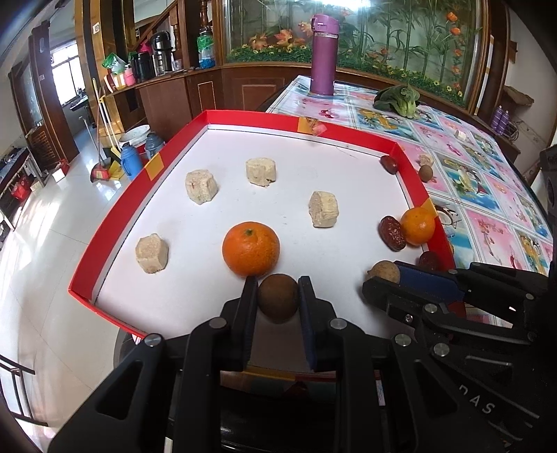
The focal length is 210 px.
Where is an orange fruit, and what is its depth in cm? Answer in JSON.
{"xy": [250, 246], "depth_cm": 11.3}
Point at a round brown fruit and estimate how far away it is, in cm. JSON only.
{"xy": [277, 296], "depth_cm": 10.7}
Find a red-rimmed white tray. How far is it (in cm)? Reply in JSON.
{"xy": [167, 302], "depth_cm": 11.9}
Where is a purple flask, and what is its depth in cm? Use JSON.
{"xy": [322, 47], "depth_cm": 36.4}
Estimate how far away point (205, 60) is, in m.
0.996
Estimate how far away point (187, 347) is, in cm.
6.1
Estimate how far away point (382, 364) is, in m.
0.062
